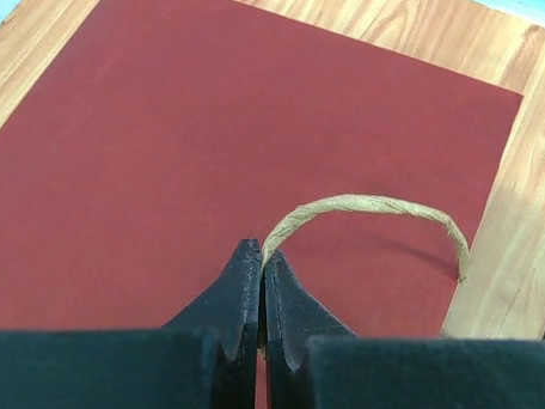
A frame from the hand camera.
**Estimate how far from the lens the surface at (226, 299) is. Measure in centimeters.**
roughly 9.6 centimeters

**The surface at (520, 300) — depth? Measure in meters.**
roughly 0.343 meters

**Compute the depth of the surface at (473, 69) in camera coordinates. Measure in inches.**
roughly 16.0 inches

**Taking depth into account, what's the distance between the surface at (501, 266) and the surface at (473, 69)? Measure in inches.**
roughly 6.8 inches

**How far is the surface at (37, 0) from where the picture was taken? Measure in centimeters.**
roughly 44.6 centimeters

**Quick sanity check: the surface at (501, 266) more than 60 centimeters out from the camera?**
nope

